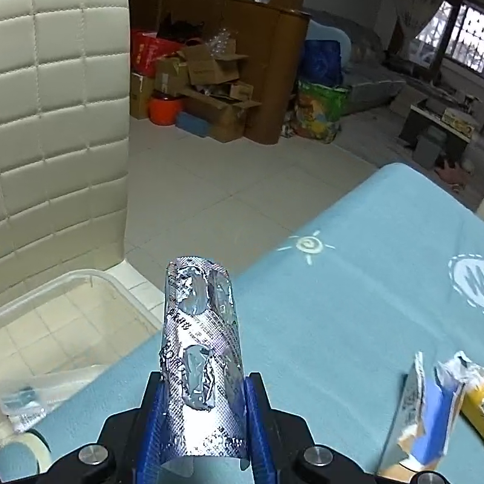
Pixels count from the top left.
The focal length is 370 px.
The width across the silver blister pack works out to 2.6 cm.
From where the picture was taken, the silver blister pack is about 11.5 cm away.
